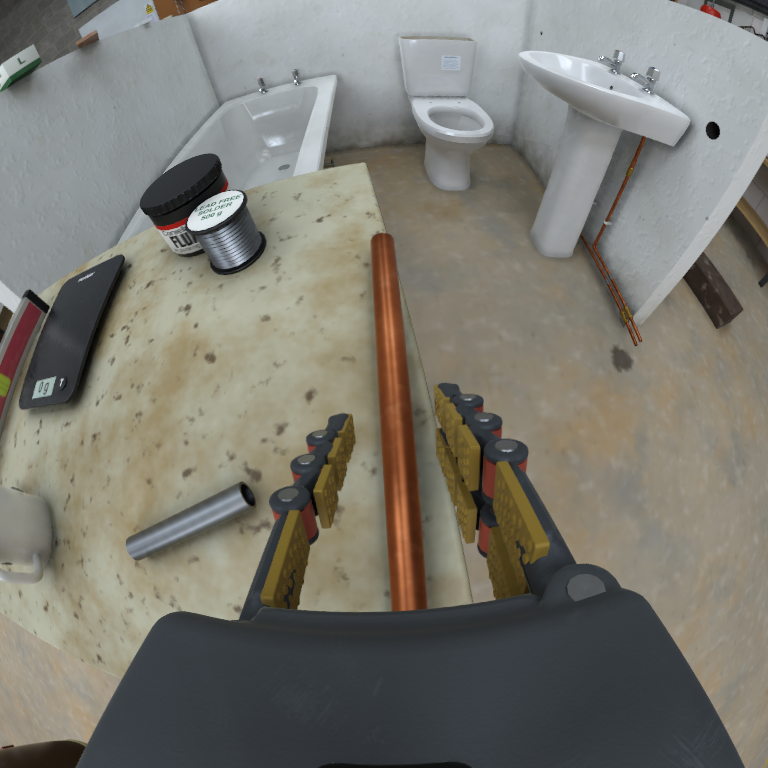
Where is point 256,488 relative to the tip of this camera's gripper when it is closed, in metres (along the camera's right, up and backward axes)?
(-0.096, -0.045, -0.047)

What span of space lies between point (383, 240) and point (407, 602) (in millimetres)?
273

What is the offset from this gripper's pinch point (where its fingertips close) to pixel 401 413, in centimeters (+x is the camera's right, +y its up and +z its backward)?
(0.5, 1.0, -3.9)

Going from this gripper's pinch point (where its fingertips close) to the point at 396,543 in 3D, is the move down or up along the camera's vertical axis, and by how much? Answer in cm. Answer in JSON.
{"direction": "down", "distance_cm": 6.3}

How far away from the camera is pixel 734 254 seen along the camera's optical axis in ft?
4.267

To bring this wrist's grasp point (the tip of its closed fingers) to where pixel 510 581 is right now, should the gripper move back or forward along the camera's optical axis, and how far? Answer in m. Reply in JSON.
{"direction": "back", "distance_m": 0.090}

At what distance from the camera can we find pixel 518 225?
4.510ft

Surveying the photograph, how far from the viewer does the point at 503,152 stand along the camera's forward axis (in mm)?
1695

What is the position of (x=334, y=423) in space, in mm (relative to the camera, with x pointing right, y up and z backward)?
(-26, -21, -170)

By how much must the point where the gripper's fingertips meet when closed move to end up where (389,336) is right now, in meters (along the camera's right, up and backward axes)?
(-0.002, 0.062, -0.062)

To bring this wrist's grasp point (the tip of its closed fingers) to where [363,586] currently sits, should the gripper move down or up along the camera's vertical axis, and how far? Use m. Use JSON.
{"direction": "down", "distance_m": 0.100}

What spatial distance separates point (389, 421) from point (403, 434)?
12mm

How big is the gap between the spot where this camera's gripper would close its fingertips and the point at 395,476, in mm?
35

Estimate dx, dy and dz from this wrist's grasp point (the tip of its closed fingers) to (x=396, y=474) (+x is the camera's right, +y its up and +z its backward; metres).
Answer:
(0.002, -0.025, -0.024)

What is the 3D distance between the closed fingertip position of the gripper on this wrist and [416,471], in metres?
0.041

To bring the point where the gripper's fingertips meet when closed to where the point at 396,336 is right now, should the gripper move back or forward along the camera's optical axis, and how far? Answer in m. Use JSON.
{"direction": "forward", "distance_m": 0.062}

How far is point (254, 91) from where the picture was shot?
129.3cm

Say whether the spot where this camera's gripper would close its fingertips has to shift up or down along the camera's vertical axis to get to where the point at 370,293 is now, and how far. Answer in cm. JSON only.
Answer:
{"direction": "up", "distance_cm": 10.6}

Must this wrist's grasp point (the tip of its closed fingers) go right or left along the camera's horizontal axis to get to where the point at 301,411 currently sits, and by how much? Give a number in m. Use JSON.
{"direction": "left", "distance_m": 0.066}
